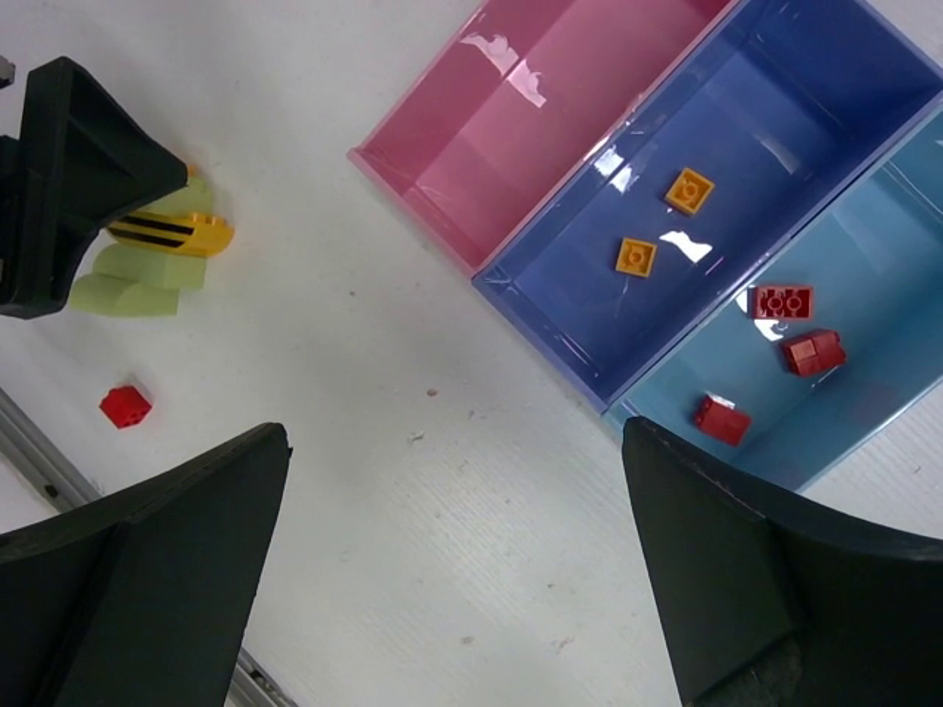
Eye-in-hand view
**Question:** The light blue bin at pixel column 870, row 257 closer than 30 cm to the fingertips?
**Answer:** Yes.

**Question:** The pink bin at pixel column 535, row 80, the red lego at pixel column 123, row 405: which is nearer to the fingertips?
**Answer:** The pink bin.

